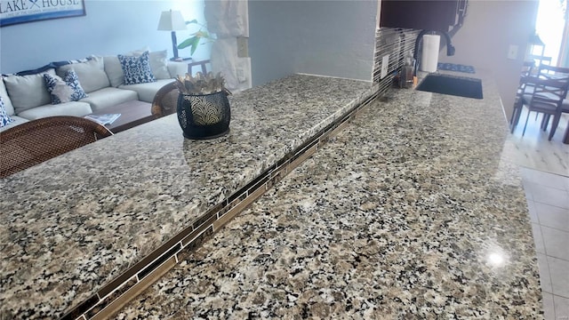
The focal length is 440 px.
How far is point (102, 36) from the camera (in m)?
4.433
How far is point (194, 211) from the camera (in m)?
1.291
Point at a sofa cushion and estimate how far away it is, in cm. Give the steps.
Location: (58, 110)
Edge pixels: (18, 114), (90, 107)
Span in the image = √((90 - 18)² + (114 - 107)²) = 72 px
True span ≈ 60.6 cm
Depth = focal length · true span / span in the image = 440 · 60.6 / 72 = 370.3 cm
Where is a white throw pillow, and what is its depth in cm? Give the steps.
Location: (88, 74)
Edge pixels: (58, 68), (108, 78)
Span in the image = √((108 - 58)² + (78 - 68)²) = 51 px
True span ≈ 48.5 cm
Depth = focal length · true span / span in the image = 440 · 48.5 / 51 = 418.4 cm
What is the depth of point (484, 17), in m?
3.144
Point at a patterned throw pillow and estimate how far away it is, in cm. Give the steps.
Location: (64, 87)
Edge pixels: (44, 80), (86, 94)
Span in the image = √((86 - 44)² + (94 - 80)²) = 44 px
True span ≈ 38.8 cm
Depth = focal length · true span / span in the image = 440 · 38.8 / 44 = 388.0 cm
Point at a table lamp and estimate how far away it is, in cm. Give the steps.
Location: (172, 26)
Edge pixels: (170, 10), (177, 60)
Span in the image = √((177 - 170)² + (60 - 10)²) = 50 px
True span ≈ 53.1 cm
Depth = focal length · true span / span in the image = 440 · 53.1 / 50 = 467.3 cm
